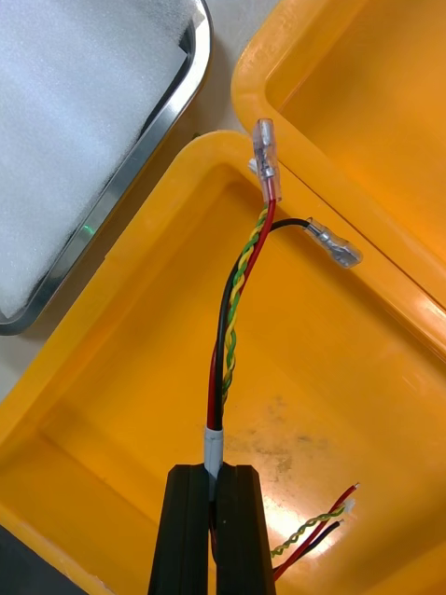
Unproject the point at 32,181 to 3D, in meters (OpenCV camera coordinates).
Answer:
(-0.131, -0.080, 0.248)

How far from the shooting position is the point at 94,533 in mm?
281

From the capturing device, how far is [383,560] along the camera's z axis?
0.976 feet

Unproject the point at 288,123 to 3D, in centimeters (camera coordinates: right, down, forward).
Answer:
(2.9, -7.7, 16.3)

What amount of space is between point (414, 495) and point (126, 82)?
1.154 feet

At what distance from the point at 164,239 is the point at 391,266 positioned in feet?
0.367

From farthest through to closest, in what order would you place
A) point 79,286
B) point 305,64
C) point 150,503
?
1. point 150,503
2. point 79,286
3. point 305,64

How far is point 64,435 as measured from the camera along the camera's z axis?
307 mm

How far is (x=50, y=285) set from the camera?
0.791ft

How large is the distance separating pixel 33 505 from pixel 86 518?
0.043 meters

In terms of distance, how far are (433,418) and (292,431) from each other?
0.323ft

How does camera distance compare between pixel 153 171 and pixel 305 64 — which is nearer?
pixel 305 64

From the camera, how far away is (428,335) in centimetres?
18.0

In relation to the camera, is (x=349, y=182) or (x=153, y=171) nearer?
(x=349, y=182)

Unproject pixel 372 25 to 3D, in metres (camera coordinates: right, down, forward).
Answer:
(0.083, -0.151, 0.203)

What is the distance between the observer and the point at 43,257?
25.8 cm

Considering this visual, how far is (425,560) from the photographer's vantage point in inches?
11.39

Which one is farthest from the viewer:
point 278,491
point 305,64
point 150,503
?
point 150,503

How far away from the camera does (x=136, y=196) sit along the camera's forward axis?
0.246 meters

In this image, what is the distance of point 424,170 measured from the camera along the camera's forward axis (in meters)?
0.219

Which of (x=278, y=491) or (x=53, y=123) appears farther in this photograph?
(x=278, y=491)

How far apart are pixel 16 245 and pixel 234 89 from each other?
192 millimetres

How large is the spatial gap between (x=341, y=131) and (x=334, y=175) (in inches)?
2.82
